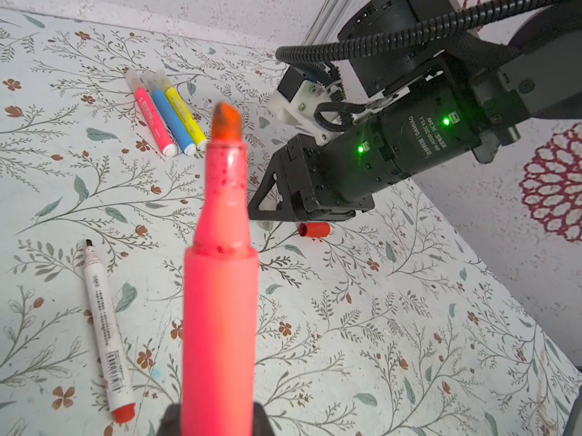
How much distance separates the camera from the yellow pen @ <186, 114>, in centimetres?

40.8 cm.

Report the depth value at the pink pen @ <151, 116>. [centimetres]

37.3 cm.

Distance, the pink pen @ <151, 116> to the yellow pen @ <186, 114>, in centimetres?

4.8 cm.

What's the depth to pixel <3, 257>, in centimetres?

21.0 cm.

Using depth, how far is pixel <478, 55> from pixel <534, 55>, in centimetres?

3.0 cm.

